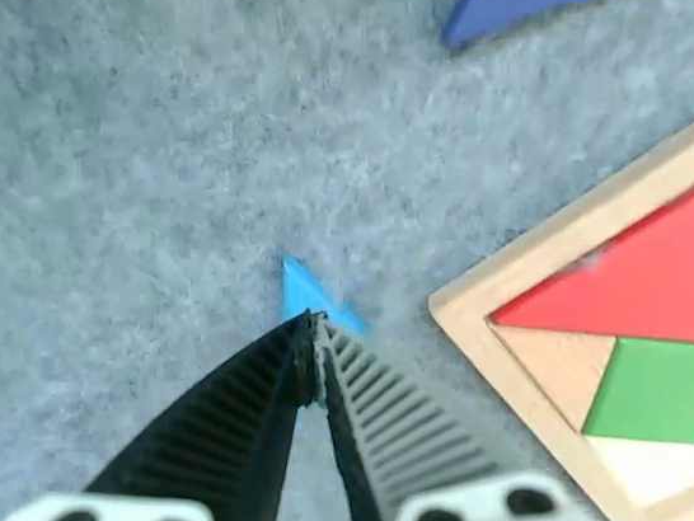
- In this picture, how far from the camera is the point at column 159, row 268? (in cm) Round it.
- 16cm
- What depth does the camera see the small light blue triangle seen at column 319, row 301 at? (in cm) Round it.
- 15cm
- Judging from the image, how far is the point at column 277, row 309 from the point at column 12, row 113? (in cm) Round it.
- 8cm
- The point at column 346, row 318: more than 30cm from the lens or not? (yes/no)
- no
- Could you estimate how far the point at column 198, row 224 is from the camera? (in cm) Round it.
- 15cm
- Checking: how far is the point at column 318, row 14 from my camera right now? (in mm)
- 129mm
